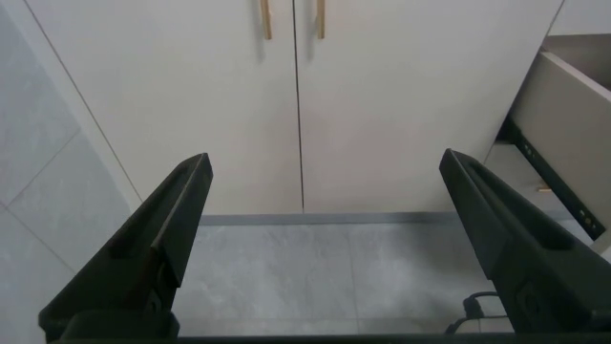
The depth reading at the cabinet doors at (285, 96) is 56.8 cm.
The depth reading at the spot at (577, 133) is 45.2 cm.
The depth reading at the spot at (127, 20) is 47.1 cm.
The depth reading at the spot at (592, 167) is 43.5 cm.
